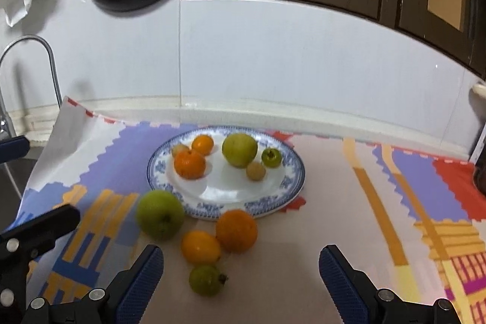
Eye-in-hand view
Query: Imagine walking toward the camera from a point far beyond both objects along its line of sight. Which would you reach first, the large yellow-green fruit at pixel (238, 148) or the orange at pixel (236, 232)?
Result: the large yellow-green fruit
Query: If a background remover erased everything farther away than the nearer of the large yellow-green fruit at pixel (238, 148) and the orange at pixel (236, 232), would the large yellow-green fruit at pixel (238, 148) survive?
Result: no
